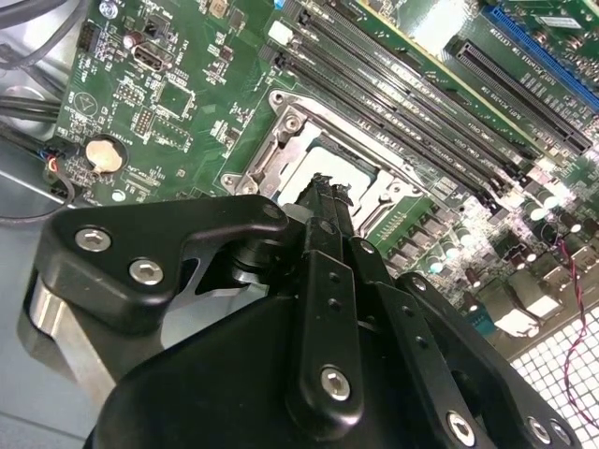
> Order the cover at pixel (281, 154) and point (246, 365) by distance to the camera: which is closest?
point (246, 365)
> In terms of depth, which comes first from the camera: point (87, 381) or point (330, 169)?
point (87, 381)
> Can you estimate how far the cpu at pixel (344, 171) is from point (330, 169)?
0.008 metres
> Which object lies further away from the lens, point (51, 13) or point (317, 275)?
point (51, 13)
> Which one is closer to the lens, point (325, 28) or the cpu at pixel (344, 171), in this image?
point (325, 28)
